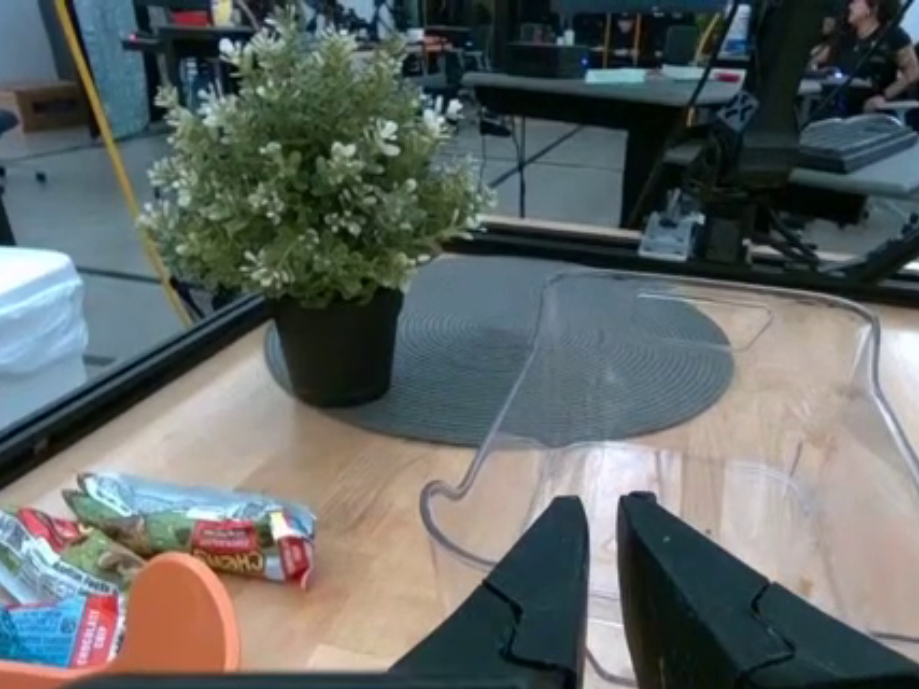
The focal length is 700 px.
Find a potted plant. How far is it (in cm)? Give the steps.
Location: (317, 197)
Opposite edges: (226, 290), (418, 98)
Apparent span = √((418 − 226)² + (290 − 98)²) = 272 px
Physical span ≈ 14.6 cm
Depth = focal length × physical span ÷ apparent span = 700 × 14.6 ÷ 272 = 37.6 cm
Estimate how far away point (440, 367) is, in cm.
53.0
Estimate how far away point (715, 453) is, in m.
0.439
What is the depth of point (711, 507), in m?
0.391
